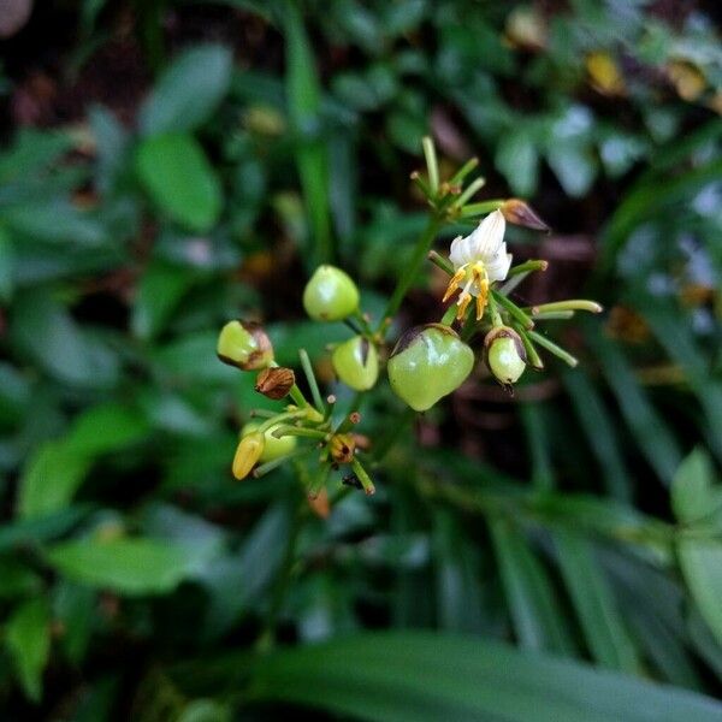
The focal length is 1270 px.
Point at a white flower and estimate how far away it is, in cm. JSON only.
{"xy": [479, 264], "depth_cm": 14.9}
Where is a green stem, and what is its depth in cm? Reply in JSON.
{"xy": [412, 267], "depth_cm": 16.8}
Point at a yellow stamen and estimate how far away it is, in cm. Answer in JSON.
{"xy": [481, 285], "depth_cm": 14.7}
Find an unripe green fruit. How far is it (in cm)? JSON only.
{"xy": [428, 365], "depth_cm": 14.5}
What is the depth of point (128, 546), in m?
0.246
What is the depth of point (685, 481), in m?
0.220
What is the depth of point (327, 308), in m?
0.171
